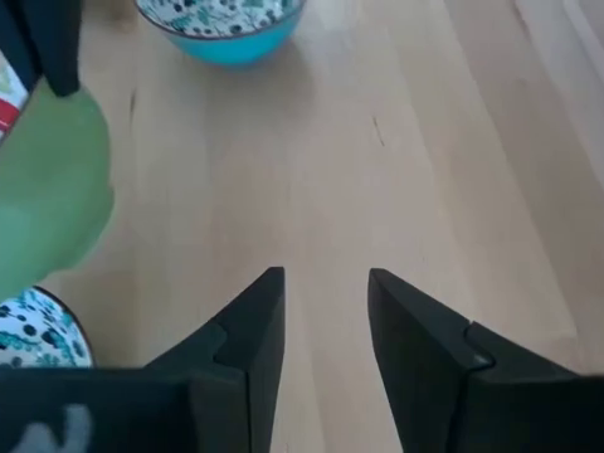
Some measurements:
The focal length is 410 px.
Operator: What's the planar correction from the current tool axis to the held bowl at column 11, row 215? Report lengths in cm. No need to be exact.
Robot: 9 to the left, then 2 up
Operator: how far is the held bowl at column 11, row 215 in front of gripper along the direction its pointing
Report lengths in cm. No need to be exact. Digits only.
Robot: 2
